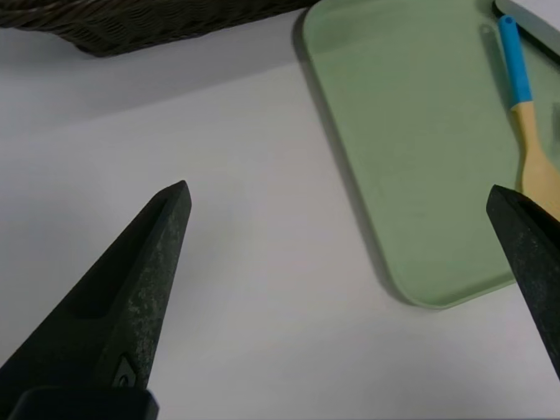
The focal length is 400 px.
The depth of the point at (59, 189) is 31.3 cm.
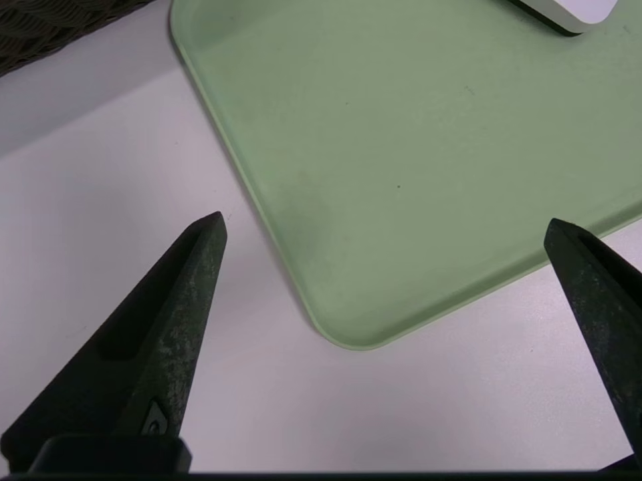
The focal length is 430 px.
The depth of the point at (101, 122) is 30.1 cm.
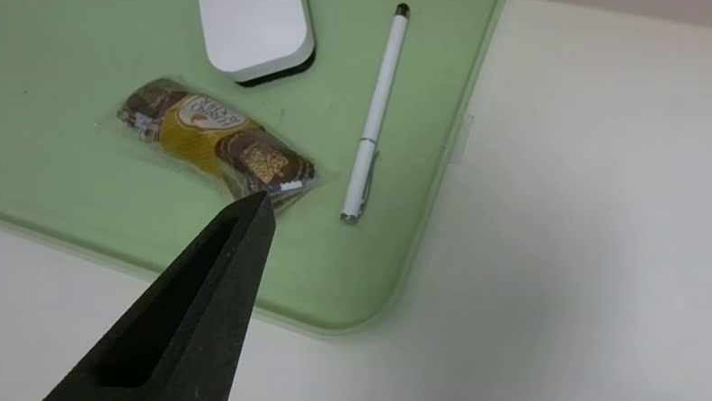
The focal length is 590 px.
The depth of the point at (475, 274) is 29.1 cm.
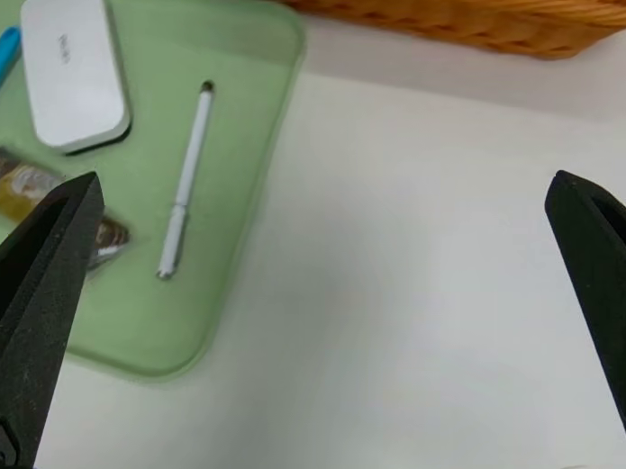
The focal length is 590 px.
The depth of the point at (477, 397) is 32.2 cm.
